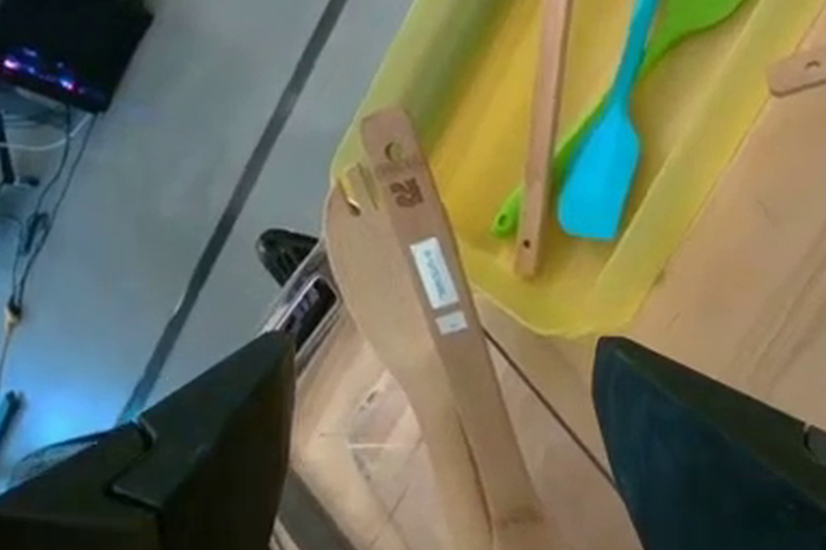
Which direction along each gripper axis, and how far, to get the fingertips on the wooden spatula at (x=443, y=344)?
right 18mm, down 84mm and forward 172mm
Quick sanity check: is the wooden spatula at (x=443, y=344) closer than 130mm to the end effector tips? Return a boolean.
false
